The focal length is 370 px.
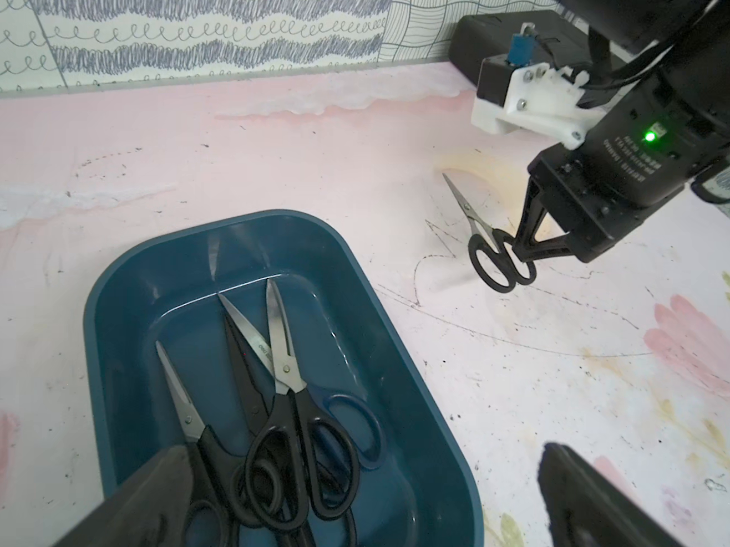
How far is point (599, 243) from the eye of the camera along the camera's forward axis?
0.221m

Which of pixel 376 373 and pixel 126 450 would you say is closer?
pixel 126 450

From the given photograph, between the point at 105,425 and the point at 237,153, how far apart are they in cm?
27.7

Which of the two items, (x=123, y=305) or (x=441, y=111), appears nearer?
(x=123, y=305)

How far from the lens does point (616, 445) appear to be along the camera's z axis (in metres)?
0.305

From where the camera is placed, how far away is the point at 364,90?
49.5cm

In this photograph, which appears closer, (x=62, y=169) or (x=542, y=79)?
(x=542, y=79)

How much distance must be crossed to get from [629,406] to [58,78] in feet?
2.124

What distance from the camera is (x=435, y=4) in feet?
1.817

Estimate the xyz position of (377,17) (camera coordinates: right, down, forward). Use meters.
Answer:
(0.018, -0.345, 0.521)

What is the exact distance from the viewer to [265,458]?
0.227 meters

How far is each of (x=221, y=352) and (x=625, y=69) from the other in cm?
30.6

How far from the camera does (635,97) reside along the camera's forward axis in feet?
0.654

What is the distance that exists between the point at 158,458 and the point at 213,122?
389 millimetres

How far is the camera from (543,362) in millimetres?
331

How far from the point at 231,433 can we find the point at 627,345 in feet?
1.182

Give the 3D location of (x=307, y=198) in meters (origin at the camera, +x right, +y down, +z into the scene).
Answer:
(-0.059, -0.072, 0.376)

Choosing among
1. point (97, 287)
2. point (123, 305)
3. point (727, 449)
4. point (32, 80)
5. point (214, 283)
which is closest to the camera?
point (97, 287)

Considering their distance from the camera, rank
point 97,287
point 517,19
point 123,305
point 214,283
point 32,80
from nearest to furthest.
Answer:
point 97,287, point 123,305, point 214,283, point 32,80, point 517,19

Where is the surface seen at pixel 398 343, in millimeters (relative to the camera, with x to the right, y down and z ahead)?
(21, 41, 241)

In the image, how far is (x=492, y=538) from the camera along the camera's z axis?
25.4 centimetres

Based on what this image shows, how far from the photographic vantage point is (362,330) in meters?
0.273

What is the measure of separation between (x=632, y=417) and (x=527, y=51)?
0.952 ft
